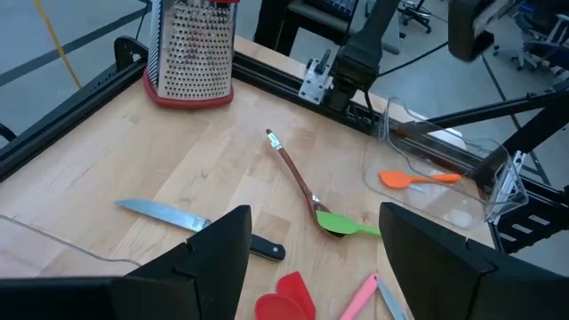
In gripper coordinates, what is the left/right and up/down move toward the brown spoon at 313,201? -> right by 3.0cm, down by 15.5cm
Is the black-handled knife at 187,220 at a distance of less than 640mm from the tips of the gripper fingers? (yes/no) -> yes
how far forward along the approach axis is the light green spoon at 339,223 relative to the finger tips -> 27.5cm
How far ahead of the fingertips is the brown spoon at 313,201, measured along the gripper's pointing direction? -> 30.8cm
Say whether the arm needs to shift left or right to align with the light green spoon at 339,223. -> right
